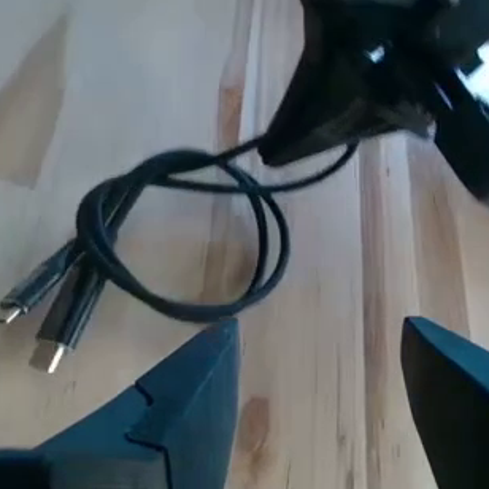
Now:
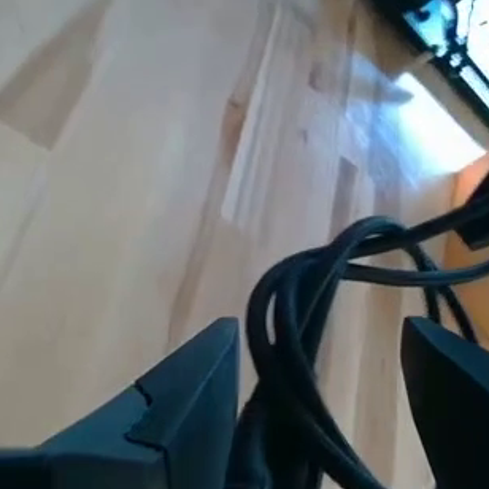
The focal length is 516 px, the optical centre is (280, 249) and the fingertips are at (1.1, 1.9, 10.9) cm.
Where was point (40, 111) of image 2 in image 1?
[18, 150]
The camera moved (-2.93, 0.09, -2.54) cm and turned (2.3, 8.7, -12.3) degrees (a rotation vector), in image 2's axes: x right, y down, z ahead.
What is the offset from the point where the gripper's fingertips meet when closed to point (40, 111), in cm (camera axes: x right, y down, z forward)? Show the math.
In image 1: (18, 150)
Lens distortion: small
With the camera's turn undone = (18, 150) rotated by (-2.3, -8.7, 12.3) degrees = (-57, 97)
Shift in x = -57 - 40 = -97 px
Pixels from centre = -57 - 280 = -337 px
Depth = (focal length * move right - pixels from centre * move ahead) / shift = (516 * (-2.93) - (-337) * (-2.54)) / (-97) = (-1511.88 - 855.98) / (-97) = -2367.86 / (-97) = 24.4 cm
Right of the camera = (x - centre x) * depth / focal length = (40 - 280) * 24.4 / 516 = -11.3 cm
Down from the camera = (y - centre y) * depth / focal length = (111 - 249) * 24.4 / 516 = -6.5 cm
From the fingertips = (right, down, depth) - fingertips = (-11.3, -6.5, 24.4) - (1.1, 1.9, 10.9) = (-12.4, -8.4, 13.5) cm
Between the fingers? no
